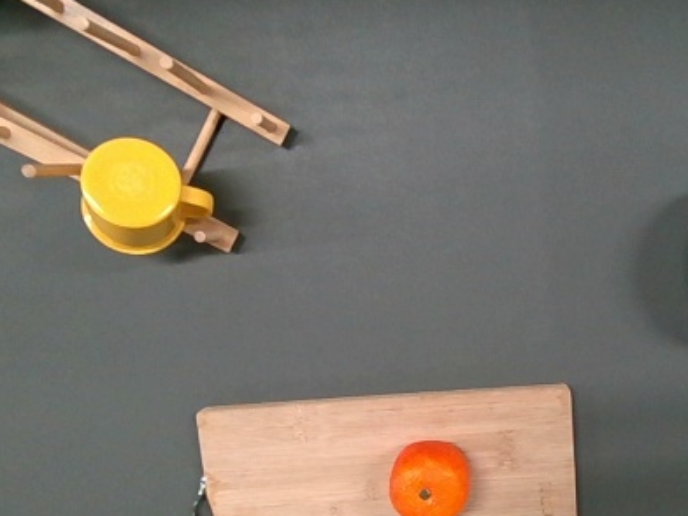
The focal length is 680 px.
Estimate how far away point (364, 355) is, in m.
0.602
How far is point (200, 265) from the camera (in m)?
0.594
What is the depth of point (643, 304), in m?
0.588
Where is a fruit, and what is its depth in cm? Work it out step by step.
Pixel: (430, 483)
Opposite edges: (390, 484), (471, 484)
Span in the image = 471 - 390 = 81 px
Physical span ≈ 6.6 cm
Depth = focal length × physical span / span in the image = 680 × 6.6 / 81 = 55.4 cm
